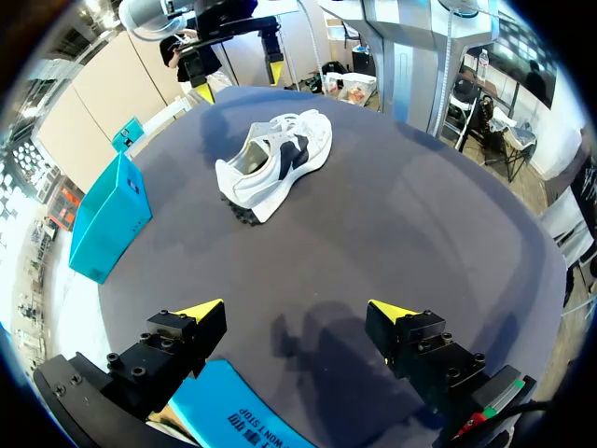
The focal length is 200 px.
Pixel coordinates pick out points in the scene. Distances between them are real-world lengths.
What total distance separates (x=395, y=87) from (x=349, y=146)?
473 millimetres

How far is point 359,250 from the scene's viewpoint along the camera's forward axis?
0.28 metres

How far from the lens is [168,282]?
31.8 centimetres

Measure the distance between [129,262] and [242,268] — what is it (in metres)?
0.35

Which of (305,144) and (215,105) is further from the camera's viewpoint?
(215,105)

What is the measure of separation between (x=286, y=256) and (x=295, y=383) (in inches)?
7.50

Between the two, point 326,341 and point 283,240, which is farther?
point 283,240

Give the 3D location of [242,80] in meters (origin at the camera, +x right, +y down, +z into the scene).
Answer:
(-0.633, -1.726, 1.776)

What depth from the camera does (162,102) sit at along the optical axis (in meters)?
1.42

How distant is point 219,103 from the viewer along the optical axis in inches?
28.96

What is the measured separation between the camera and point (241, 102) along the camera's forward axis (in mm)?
664

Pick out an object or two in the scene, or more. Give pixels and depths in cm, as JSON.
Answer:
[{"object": "shoe", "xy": [276, 162], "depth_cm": 29.6}]

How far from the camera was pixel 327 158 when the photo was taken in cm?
38.9

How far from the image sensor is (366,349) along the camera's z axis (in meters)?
0.21

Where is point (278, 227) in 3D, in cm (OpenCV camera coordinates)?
(-3.1, -0.2, 33.0)

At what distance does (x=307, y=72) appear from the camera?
6.892 ft

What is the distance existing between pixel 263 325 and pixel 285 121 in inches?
13.44

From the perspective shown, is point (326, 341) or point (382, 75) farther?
point (382, 75)
